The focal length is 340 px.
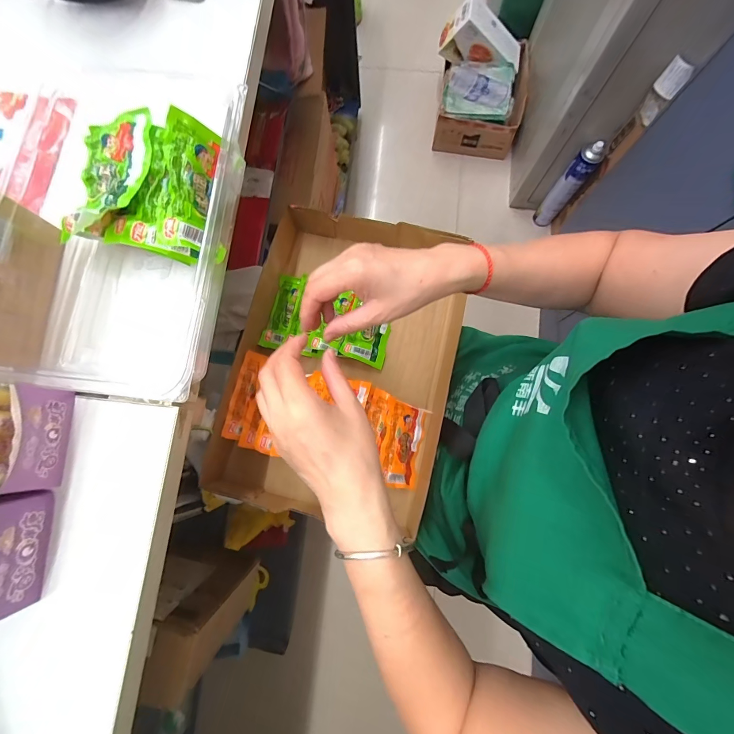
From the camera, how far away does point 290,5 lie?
586 mm

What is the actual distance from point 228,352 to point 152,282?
336mm

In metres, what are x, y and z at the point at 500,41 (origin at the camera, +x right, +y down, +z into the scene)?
(0.510, -1.245, 1.296)

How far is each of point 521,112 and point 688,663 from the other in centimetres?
162.2

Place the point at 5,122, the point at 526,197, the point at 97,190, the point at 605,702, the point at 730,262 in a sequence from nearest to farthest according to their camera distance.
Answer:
the point at 605,702
the point at 730,262
the point at 97,190
the point at 5,122
the point at 526,197

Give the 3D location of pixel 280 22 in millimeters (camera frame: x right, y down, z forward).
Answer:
(-156, -618, 608)

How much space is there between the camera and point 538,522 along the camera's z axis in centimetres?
22.5

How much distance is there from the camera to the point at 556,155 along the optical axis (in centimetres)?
105.1

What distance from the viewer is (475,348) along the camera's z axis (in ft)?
1.691

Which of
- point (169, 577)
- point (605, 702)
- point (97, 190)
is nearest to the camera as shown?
point (605, 702)

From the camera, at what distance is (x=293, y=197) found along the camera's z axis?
0.870 metres

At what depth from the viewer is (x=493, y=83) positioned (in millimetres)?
1262

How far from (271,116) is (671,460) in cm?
88.9

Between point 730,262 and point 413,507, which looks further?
point 413,507

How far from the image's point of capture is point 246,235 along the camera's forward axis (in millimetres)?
701

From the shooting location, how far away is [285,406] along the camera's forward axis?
23.8 centimetres

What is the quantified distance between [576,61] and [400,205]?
706mm

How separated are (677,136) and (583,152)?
35.9cm

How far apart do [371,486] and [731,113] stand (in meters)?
0.971

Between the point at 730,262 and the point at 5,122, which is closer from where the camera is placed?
the point at 730,262

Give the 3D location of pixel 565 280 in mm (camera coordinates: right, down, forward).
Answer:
(192, -83, 327)

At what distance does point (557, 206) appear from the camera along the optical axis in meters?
1.164

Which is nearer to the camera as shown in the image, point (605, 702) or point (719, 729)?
point (719, 729)
